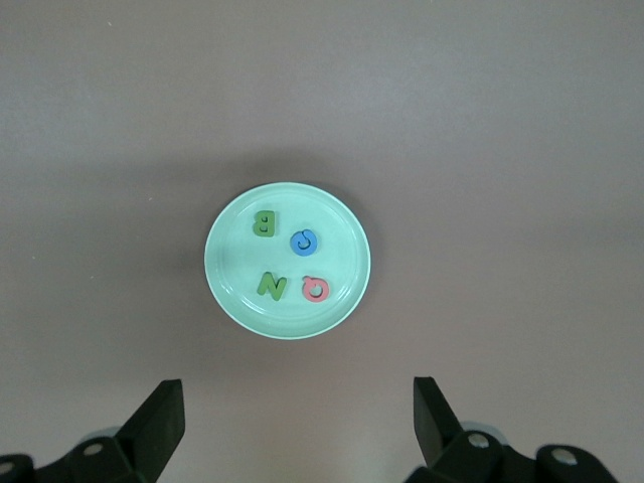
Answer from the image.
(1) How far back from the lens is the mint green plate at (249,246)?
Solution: approx. 0.481 m
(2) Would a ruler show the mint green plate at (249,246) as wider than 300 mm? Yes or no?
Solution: no
